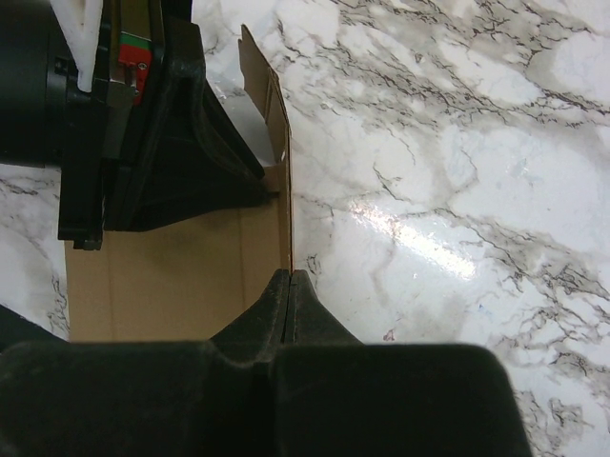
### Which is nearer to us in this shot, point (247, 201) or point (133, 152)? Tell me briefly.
Looks like point (133, 152).

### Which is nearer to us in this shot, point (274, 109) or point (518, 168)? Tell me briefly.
Looks like point (274, 109).

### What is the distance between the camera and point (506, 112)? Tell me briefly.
24.6 centimeters or so.

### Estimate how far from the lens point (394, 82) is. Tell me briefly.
Roughly 24.2 centimeters from the viewpoint.

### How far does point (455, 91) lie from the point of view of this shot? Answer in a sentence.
Point (455, 91) sits about 24.4 centimeters away.

